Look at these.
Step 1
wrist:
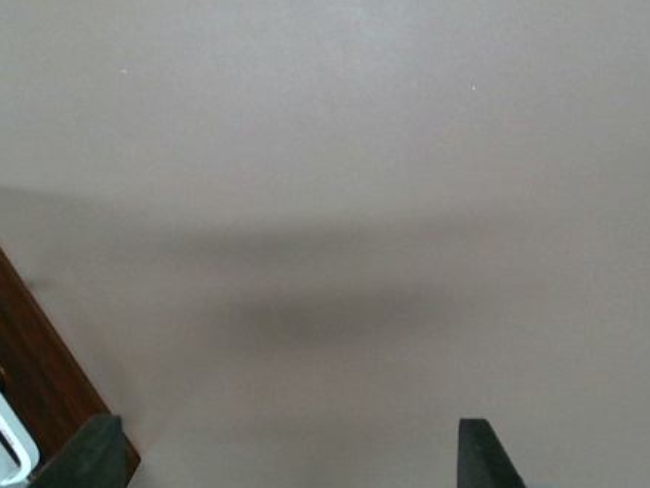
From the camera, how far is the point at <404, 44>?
52.1 cm
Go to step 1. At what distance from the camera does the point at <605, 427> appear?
63.2 cm
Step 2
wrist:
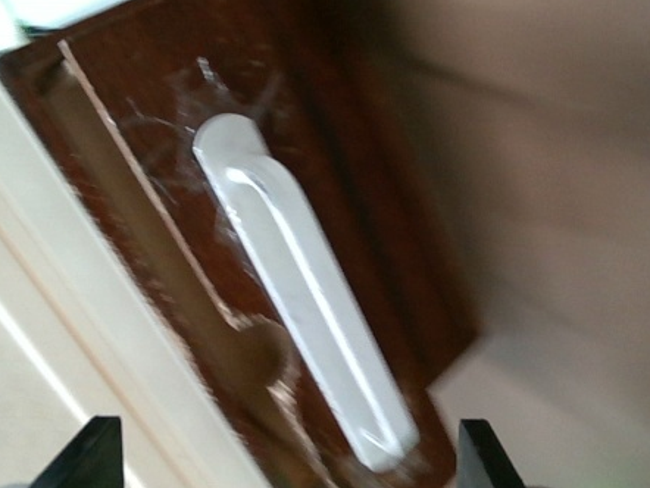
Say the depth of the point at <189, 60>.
28.8 cm
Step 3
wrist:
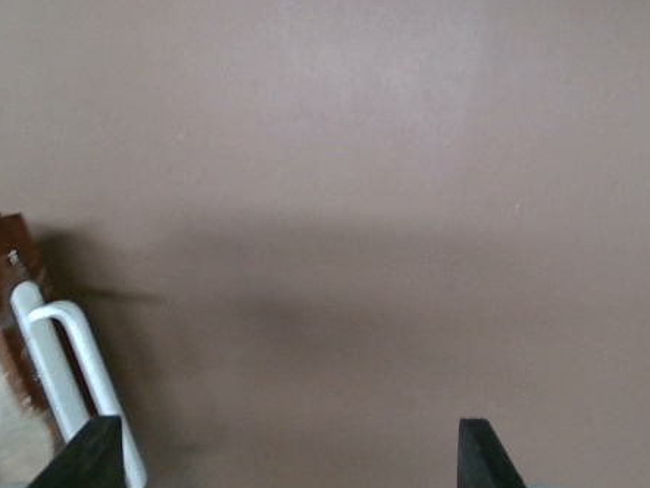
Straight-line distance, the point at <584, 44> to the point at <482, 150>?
13.1 cm
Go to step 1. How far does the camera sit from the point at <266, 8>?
51.3 cm
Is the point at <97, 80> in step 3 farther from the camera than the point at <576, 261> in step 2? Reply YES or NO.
YES
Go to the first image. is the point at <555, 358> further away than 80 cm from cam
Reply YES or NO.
NO
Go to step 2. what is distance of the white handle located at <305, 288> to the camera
28.4 cm
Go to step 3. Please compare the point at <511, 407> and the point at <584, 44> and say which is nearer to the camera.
the point at <584, 44>
